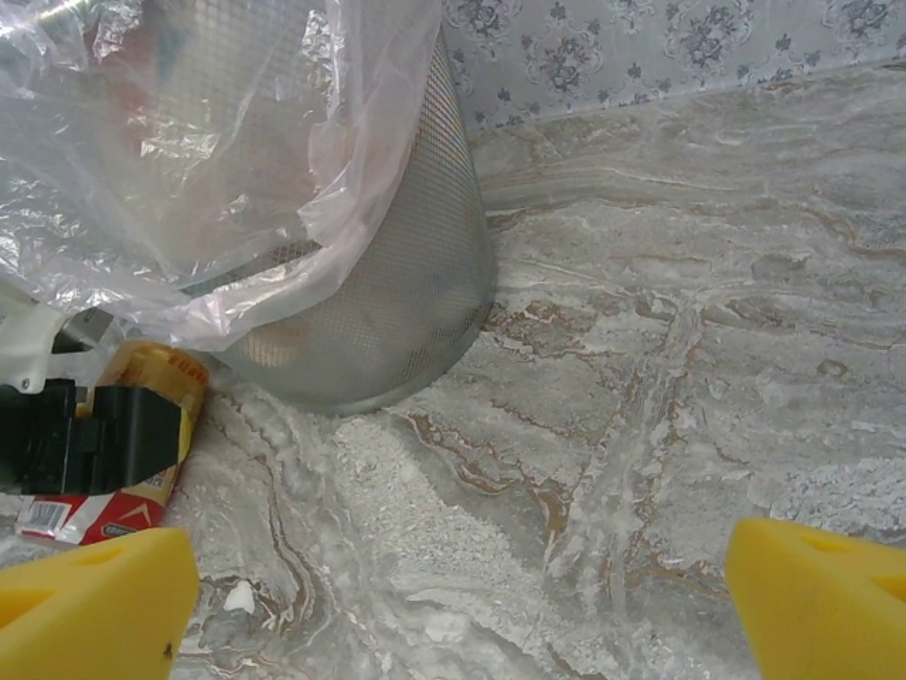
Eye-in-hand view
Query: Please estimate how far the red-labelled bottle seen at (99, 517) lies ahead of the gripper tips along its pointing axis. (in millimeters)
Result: The red-labelled bottle seen at (99, 517) is 193 millimeters ahead.
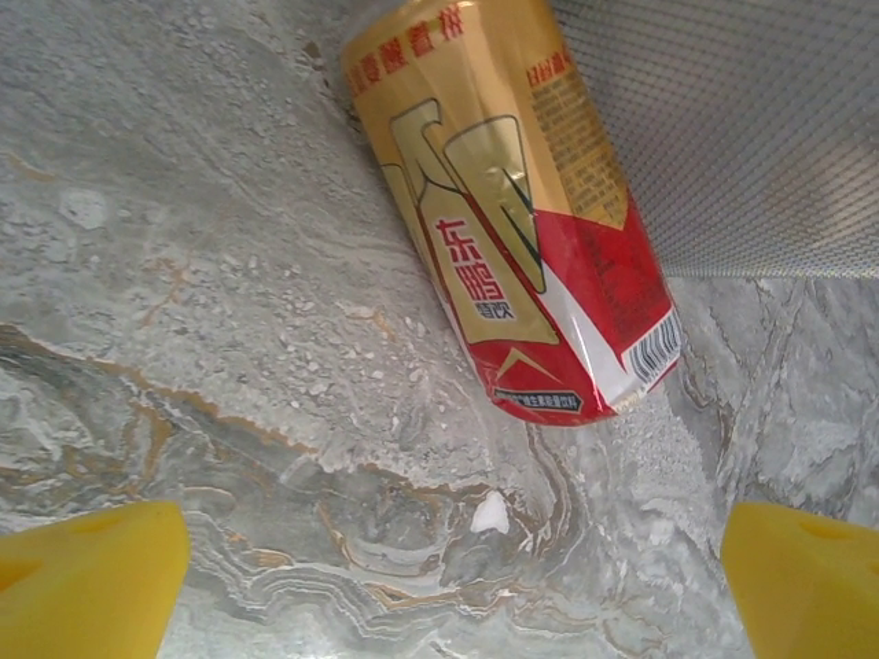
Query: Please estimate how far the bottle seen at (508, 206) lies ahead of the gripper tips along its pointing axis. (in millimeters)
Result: The bottle seen at (508, 206) is 85 millimeters ahead.
